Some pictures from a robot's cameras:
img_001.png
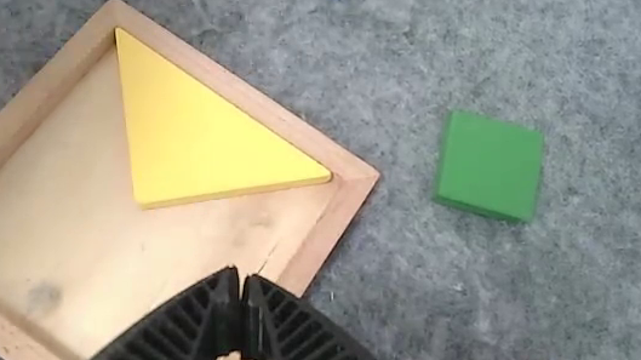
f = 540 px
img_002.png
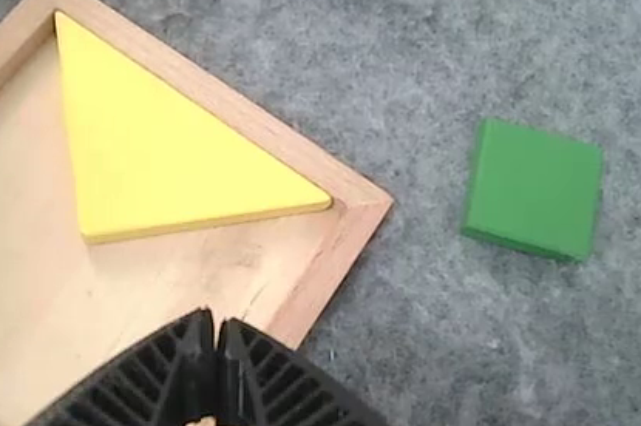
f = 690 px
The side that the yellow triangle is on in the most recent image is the left.
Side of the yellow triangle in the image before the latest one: left.
